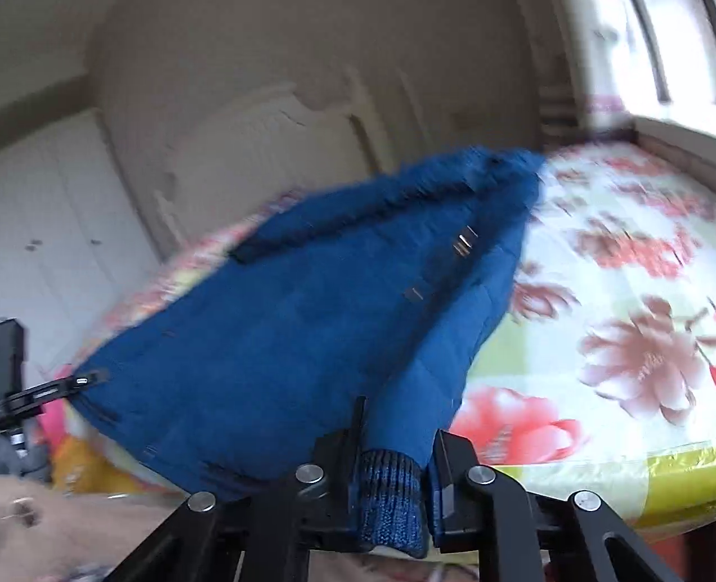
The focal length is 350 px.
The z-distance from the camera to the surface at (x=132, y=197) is 216.9 cm.
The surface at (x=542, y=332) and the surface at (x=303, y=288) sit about 23.3 cm from each other.
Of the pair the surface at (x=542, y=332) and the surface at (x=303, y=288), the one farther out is the surface at (x=303, y=288).
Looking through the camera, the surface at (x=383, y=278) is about 30.4 cm away.
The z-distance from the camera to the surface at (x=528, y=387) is 16.2 cm.
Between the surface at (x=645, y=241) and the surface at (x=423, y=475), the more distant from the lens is the surface at (x=645, y=241).
